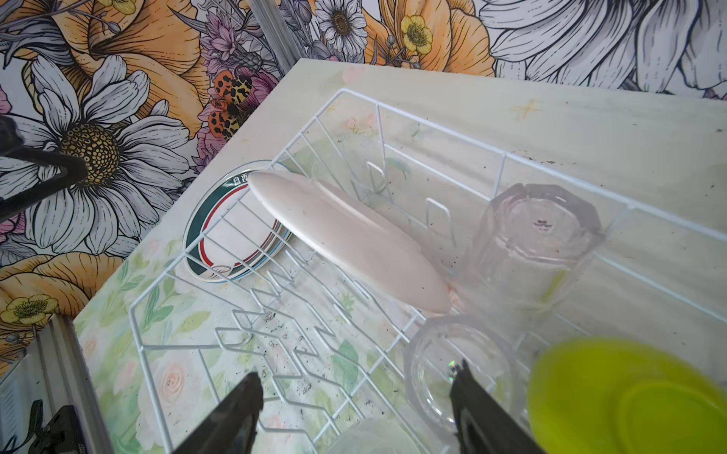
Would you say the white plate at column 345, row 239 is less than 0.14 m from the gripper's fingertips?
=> Yep.
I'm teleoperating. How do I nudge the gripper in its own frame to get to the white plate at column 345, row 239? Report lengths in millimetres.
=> Left 4 mm, up 22 mm and forward 69 mm.
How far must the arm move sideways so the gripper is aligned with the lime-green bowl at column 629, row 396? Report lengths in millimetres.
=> Right 157 mm.
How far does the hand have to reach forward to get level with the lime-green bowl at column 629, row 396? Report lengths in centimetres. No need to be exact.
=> 3 cm.
